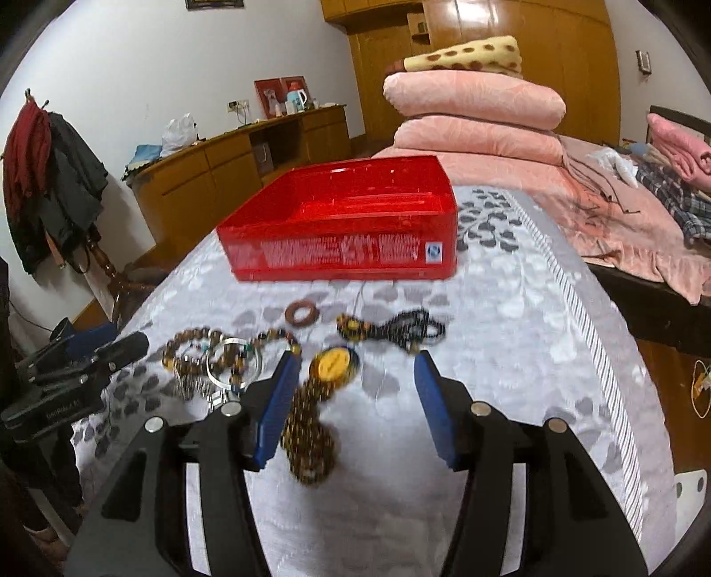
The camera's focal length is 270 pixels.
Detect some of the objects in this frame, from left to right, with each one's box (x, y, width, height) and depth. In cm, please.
- wooden desk: [131, 105, 220, 154], 128.6 cm
- white plastic bag: [160, 113, 37, 45], 121.0 cm
- brown beaded bracelet: [162, 327, 75, 48], 19.7 cm
- red plastic box: [217, 156, 240, 125], 21.6 cm
- brown beaded bracelet: [229, 328, 72, 65], 21.1 cm
- brown beaded necklace: [281, 347, 78, 138], 13.9 cm
- black beaded bracelet: [336, 308, 110, 46], 19.6 cm
- pink folded blanket: [383, 70, 183, 60], 61.2 cm
- pink folded blanket: [394, 115, 169, 51], 79.8 cm

